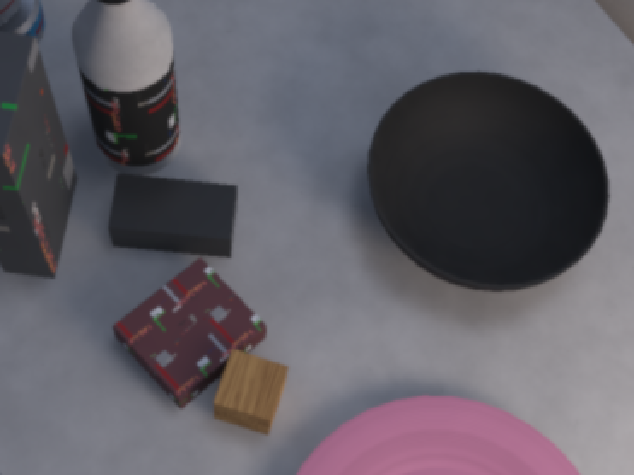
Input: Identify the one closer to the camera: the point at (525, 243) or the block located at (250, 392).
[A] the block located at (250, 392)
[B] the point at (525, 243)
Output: [A]
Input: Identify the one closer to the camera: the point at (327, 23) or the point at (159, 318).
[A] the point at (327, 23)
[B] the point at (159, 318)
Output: [B]
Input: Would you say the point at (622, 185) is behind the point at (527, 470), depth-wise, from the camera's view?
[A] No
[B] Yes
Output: [B]
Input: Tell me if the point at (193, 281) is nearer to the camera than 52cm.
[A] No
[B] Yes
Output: [A]
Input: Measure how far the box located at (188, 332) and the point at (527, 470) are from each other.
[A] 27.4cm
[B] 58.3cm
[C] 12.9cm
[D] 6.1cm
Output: [A]
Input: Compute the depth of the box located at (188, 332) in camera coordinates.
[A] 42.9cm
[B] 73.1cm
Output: [B]
